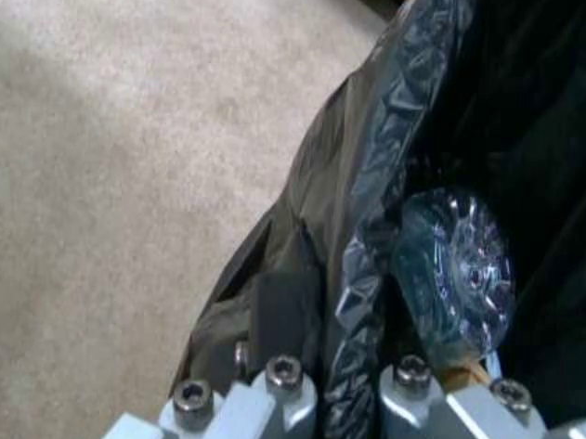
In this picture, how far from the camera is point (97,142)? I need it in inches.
about 30.0 inches
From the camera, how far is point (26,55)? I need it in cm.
about 81.8 centimeters
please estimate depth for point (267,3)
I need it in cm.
about 127.4 centimeters
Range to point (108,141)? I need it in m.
about 0.771 meters
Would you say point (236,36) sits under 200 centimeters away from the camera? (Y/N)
Y
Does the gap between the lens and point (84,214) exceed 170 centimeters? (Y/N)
N
